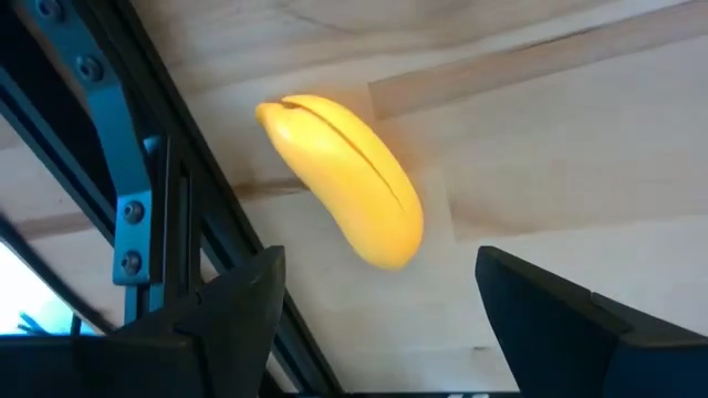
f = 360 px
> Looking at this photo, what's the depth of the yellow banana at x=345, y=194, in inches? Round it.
Somewhere near 6 in.
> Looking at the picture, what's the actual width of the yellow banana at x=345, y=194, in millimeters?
35 mm wide.
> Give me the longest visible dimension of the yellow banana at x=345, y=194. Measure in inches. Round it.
Looks like 3 in.
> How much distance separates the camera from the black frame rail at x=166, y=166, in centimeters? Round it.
That's 15 cm.
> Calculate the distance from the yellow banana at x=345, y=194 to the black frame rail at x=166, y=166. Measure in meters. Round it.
Roughly 0.08 m in a straight line.
